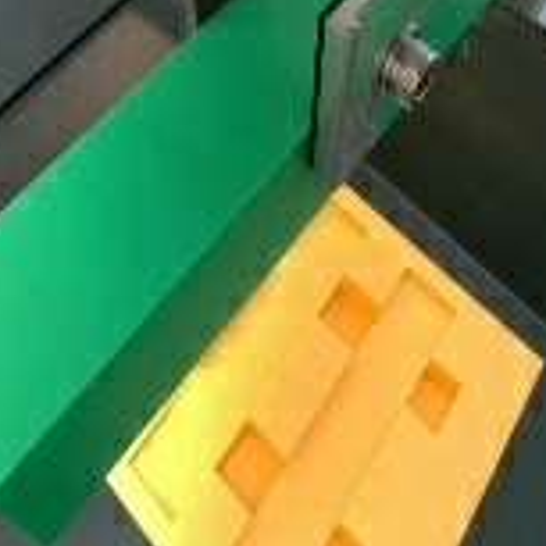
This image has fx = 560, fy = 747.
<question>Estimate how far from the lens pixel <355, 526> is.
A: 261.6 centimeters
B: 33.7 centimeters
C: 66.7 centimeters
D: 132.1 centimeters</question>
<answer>B</answer>
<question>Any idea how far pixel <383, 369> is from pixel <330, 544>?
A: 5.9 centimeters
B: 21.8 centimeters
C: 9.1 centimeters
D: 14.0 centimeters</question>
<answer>C</answer>
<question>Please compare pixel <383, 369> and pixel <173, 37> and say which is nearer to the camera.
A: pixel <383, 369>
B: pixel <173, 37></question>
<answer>A</answer>
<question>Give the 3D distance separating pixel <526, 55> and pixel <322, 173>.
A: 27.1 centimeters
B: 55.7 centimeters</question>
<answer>A</answer>
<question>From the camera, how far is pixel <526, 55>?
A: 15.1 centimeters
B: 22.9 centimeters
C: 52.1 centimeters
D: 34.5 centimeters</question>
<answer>D</answer>
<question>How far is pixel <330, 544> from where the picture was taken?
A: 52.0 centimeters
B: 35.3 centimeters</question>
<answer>B</answer>
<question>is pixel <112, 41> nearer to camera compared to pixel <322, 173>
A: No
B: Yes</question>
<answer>A</answer>
